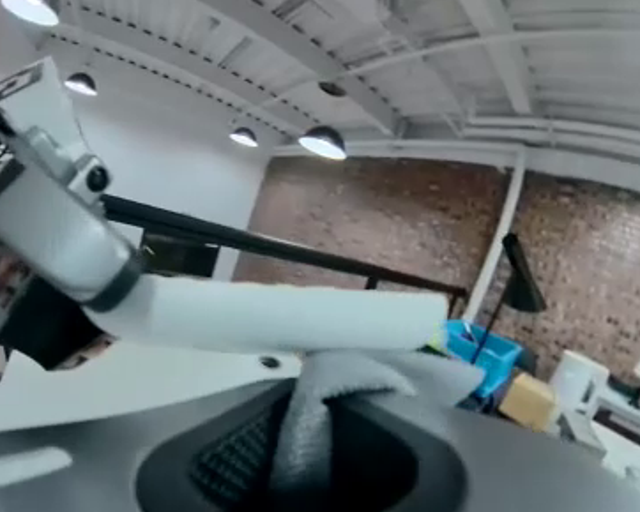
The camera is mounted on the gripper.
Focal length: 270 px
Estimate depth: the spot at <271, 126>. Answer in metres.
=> Approximately 5.790 m.
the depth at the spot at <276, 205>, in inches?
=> It's roughly 219.6 in from the lens.
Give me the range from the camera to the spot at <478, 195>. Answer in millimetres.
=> The depth is 2587 mm.
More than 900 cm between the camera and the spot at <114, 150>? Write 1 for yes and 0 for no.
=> 0
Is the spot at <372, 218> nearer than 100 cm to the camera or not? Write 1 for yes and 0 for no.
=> 0
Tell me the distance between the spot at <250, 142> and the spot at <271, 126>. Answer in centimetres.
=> Estimated: 164.1 cm.
